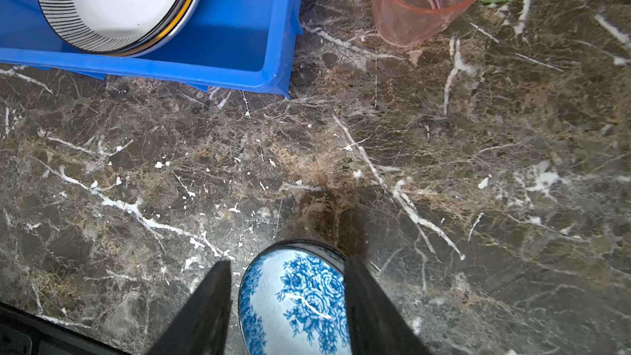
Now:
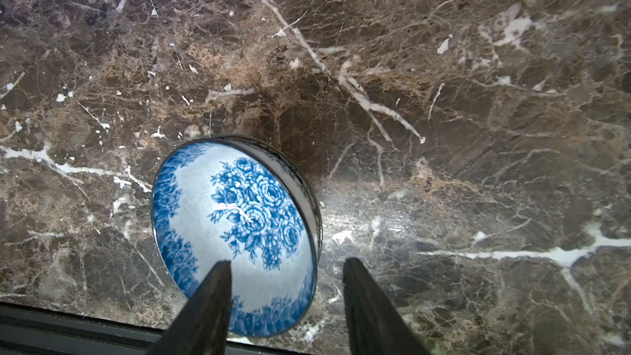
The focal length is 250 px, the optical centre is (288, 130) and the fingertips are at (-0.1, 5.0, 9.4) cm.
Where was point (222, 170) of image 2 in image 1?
[294, 258]
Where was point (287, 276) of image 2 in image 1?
out of view
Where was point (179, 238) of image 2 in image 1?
[254, 313]
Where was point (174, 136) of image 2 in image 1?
[248, 214]
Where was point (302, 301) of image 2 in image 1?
out of view
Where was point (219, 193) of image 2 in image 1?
[286, 276]
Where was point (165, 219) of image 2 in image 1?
[247, 297]
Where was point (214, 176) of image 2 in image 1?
[286, 262]
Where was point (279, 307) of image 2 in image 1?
out of view
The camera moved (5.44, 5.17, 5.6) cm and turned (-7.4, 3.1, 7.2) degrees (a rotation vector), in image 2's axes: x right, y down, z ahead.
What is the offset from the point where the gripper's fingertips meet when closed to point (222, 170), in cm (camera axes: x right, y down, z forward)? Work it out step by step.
In image 1: (294, 258)
Lens distortion: small
Without the rotation = (294, 258) rotated by (7.4, -3.1, -7.2) degrees = (294, 219)
Shift in x = 294 − 222 = 72 px
Pixels from centre = 294 − 288 = 6 px
Depth = (focal length × move right − pixels from centre × move ahead) / shift = (250 × 5.44 − 6 × 5.6) / 72 = (1360 − 33.6) / 72 = 1326.4 / 72 = 18.4 cm
Right of the camera ≈ -4.9 cm
Down from the camera ≈ 2.8 cm
Offset = (right, down, depth) − fingertips = (-4.9, 2.8, 18.4) − (-0.1, 5.0, 9.4) = (-4.8, -2.2, 9.0) cm
If I closed now, would that point be between the fingertips? no
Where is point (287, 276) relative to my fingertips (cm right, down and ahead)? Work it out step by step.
In image 1: out of view, so can't triangulate
Depth ≈ 16.8 cm
Right of the camera ≈ 0.0 cm
Down from the camera ≈ 9.2 cm
Offset = (right, down, depth) − fingertips = (0.0, 9.2, 16.8) − (-0.1, 5.0, 9.4) = (0.1, 4.2, 7.4) cm
If I closed now, would that point be between the fingertips? no
